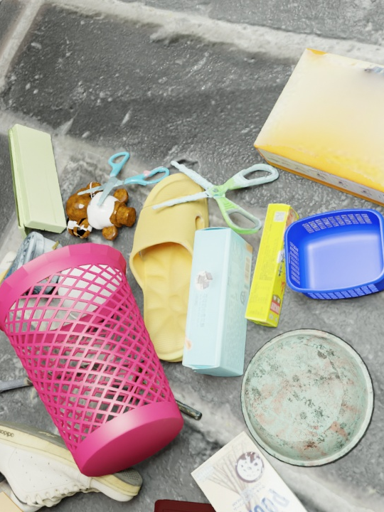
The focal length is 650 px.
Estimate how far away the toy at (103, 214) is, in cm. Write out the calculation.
Opposite edges: (65, 210), (136, 211)
Real span parallel to the image plane: about 10.3 cm
Apparent span = sqrt((136 - 65)^2 + (211 - 210)^2) = 71 px
Distance from the camera = focal length * real span / apparent span = 650 * 10.3 / 71 = 94.3 cm
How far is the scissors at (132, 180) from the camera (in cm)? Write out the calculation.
Opposite edges: (78, 192), (168, 169)
Real span parallel to the image plane: about 13.6 cm
Apparent span = sqrt((168 - 78)^2 + (192 - 169)^2) = 93 px
Distance from the camera = focal length * real span / apparent span = 650 * 13.6 / 93 = 95.1 cm
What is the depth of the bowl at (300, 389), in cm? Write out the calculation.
Opposite edges: (306, 328), (306, 467)
Real span parallel to the image plane: about 15.7 cm
Apparent span = 467 - 328 = 139 px
Distance from the camera = focal length * real span / apparent span = 650 * 15.7 / 139 = 73.4 cm
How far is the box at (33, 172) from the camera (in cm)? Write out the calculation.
Opposite edges: (30, 127), (43, 230)
Real span parallel to the image plane: about 16.2 cm
Apparent span = sqrt((43 - 30)^2 + (230 - 127)^2) = 104 px
Distance from the camera = focal length * real span / apparent span = 650 * 16.2 / 104 = 101.2 cm
